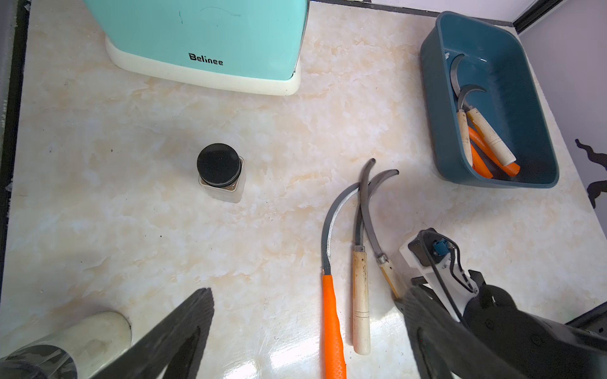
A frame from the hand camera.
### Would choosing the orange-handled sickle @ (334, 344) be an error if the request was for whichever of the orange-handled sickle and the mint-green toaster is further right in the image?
no

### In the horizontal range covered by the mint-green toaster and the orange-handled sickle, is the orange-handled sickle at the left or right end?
right

